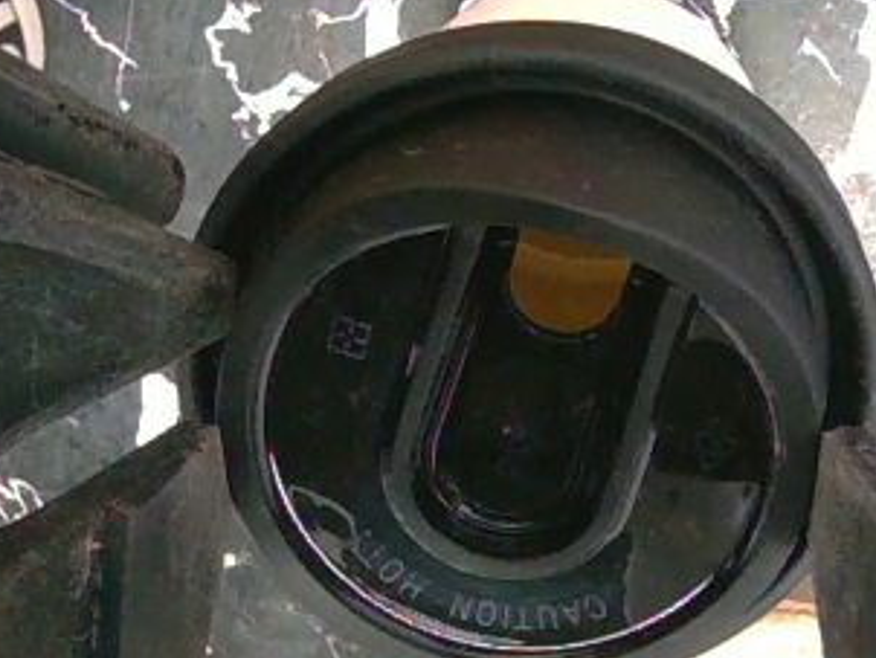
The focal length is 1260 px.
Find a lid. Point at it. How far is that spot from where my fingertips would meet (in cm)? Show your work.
Where the fingertips would meet: at (515, 452), depth ≈ 14.9 cm
Lid: at (526, 360), depth ≈ 14.7 cm
Ahead = object depth − fingertip depth = 14.7 − 14.9 = -0.2 cm
Right of the fingertips ≈ 0.1 cm
Down from the fingertips ≈ -1.1 cm
Straight-line distance = √(ahead² + right² + down²) = √((-0.2)² + 0.1² + (-1.1)²) = 1.1 cm
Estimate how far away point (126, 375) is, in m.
0.140
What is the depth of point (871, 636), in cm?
11.9
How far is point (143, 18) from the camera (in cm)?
25.7
